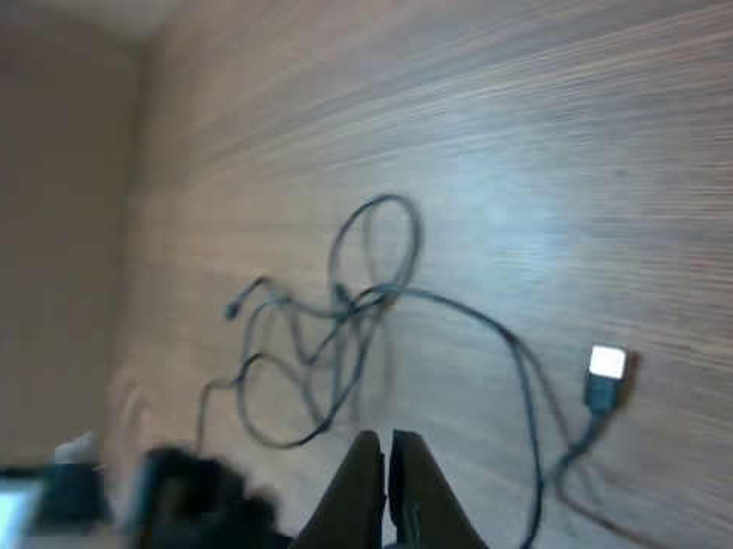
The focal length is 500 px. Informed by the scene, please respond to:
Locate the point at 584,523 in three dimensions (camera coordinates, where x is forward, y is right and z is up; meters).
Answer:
(0.228, 0.103, -0.118)

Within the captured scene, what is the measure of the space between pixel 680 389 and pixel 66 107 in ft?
3.11

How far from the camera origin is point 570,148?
247mm

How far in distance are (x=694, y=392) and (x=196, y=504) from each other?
0.20 metres

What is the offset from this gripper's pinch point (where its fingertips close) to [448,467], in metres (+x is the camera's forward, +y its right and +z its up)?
(0.199, 0.045, -0.081)

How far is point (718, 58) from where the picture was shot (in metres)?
0.20

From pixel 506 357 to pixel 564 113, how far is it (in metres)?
0.13

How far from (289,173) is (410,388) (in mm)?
239

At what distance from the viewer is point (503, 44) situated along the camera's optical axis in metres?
0.28

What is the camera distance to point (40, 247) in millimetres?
840

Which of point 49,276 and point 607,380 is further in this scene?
point 49,276

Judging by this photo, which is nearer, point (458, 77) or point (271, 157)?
point (458, 77)

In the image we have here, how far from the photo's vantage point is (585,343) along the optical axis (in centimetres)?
23.4

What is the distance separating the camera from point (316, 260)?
41.7cm

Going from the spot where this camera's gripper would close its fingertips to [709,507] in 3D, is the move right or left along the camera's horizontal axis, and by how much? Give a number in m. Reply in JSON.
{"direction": "right", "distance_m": 0.133}

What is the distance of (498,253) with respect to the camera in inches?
10.86

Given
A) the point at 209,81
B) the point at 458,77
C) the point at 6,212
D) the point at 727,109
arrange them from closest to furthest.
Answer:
the point at 727,109
the point at 458,77
the point at 209,81
the point at 6,212

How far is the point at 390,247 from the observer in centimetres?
34.8

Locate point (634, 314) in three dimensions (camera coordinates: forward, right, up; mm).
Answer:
(217, 121, -18)

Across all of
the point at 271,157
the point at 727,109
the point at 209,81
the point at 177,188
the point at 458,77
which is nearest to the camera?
the point at 727,109

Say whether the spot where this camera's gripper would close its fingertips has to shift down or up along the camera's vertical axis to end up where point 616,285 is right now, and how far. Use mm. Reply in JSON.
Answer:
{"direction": "up", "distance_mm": 29}

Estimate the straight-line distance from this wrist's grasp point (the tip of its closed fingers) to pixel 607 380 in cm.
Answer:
16.6

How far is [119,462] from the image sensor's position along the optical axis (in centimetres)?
81.1

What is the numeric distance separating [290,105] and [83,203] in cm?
57.2

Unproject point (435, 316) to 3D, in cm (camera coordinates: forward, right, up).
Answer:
(31.0, 4.4, -2.6)

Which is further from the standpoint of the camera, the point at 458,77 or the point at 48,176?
the point at 48,176
